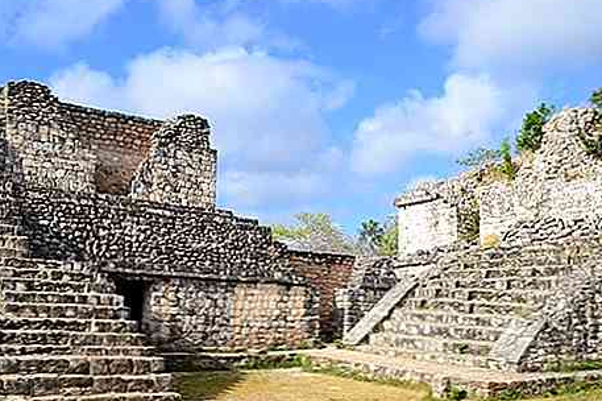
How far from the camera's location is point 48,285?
32.0 ft

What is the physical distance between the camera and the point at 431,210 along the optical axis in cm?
2194

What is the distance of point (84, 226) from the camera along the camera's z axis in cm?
1400

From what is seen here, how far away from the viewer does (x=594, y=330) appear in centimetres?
1140

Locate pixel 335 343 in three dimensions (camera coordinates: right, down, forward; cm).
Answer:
(65, 271, 1588)

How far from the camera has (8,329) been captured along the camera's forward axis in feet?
28.4

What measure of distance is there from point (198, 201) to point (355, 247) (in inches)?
786

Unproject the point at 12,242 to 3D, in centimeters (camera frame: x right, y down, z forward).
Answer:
(-399, 57, 1161)

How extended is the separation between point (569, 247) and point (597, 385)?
12.3ft

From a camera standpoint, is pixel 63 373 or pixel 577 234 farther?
pixel 577 234

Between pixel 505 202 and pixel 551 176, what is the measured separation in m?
1.53

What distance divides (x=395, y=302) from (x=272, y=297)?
88.6 inches

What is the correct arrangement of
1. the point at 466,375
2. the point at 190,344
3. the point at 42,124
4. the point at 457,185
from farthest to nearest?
1. the point at 457,185
2. the point at 42,124
3. the point at 190,344
4. the point at 466,375

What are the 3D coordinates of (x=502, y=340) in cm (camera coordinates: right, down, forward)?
(271, 189, 1123)

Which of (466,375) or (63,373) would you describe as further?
(466,375)

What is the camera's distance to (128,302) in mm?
14000

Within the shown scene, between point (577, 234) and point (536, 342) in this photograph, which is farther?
point (577, 234)

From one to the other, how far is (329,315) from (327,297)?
1.73 feet

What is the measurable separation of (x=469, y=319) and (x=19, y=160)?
35.1ft

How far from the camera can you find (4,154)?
17942mm

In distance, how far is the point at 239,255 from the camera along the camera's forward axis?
15.4 m

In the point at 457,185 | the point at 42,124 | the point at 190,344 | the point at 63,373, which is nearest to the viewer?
the point at 63,373

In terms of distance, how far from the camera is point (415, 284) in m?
14.4
